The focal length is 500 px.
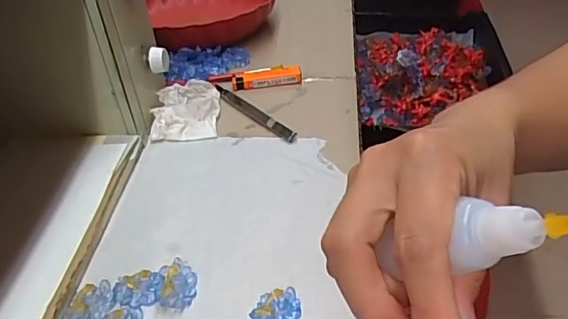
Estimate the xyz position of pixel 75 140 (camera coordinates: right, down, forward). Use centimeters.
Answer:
(-20.6, -1.9, 49.4)

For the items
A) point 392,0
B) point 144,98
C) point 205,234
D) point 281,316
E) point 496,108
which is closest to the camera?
point 496,108

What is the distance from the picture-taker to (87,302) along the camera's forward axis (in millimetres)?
358

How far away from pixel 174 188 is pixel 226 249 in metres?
0.092

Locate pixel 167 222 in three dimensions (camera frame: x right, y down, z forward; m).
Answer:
(-0.100, 0.054, 0.425)

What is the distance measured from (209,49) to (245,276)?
1.127ft

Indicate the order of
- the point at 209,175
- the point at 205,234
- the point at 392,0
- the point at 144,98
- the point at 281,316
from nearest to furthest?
the point at 281,316, the point at 205,234, the point at 209,175, the point at 144,98, the point at 392,0

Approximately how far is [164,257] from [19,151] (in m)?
0.213

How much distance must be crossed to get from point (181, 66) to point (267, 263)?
316mm

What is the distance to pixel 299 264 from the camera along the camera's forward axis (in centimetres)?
38.3

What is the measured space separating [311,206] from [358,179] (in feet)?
0.783

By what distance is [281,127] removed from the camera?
1.687ft

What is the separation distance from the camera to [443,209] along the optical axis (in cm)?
17.1

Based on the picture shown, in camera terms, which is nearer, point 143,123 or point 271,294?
point 271,294

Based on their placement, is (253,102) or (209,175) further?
(253,102)

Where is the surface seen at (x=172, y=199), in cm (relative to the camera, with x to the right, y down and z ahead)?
(-10.0, 3.6, 44.5)

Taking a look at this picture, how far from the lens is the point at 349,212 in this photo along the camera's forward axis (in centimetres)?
18.2

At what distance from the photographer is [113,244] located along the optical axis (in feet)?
1.354

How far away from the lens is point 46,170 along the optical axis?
1.567 feet

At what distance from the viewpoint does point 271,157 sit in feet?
1.586

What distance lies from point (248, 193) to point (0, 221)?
0.216m

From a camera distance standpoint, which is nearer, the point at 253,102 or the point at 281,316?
the point at 281,316

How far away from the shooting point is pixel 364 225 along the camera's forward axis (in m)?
0.177
